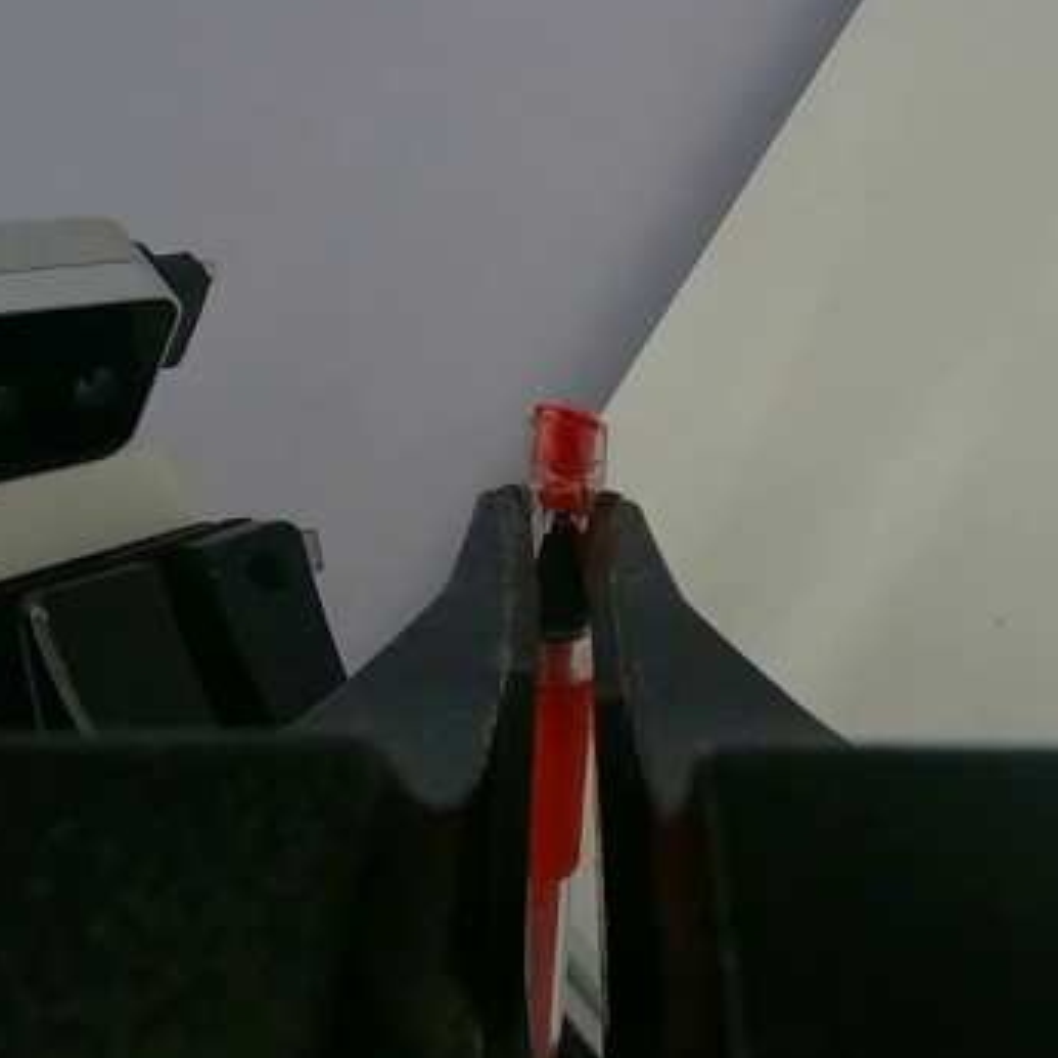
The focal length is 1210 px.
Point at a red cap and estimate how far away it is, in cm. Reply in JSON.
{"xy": [565, 437], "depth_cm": 14.5}
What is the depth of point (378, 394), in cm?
67.6
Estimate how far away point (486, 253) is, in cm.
69.2
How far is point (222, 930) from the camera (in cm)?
3.4
